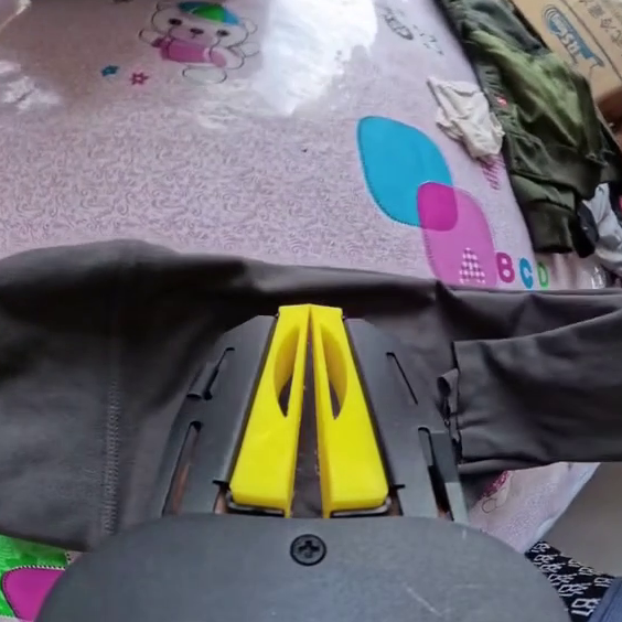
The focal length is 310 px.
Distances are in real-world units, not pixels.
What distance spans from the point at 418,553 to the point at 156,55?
1.310ft

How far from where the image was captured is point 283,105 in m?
0.283

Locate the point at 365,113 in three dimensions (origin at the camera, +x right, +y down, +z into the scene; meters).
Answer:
(0.068, -0.240, 0.331)

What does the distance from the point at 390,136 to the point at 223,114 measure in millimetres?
203

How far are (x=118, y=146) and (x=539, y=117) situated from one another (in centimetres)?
70.3

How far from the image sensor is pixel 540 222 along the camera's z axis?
446 millimetres

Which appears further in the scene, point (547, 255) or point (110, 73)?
point (547, 255)

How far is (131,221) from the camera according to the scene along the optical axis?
0.690 ft

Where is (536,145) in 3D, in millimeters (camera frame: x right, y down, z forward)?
(432, -315, 450)

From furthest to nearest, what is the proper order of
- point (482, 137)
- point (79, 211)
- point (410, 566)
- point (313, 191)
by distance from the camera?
1. point (482, 137)
2. point (313, 191)
3. point (79, 211)
4. point (410, 566)

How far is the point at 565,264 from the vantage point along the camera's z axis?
52.6 cm

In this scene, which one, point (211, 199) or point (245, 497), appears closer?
point (245, 497)

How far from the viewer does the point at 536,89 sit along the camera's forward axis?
43.6 cm

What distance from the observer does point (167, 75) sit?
23.3 centimetres

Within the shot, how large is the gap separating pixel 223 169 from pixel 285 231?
7.8cm

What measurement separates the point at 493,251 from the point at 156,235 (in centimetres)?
42.5

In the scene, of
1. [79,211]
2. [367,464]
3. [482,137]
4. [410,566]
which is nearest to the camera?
[410,566]

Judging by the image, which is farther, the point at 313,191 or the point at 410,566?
the point at 313,191

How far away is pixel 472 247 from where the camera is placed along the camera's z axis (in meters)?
0.378

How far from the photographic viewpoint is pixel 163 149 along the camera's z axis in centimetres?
22.7

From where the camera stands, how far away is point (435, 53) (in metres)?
0.442

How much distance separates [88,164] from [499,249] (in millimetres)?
506

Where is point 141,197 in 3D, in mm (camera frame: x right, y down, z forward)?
(-134, -90, 215)
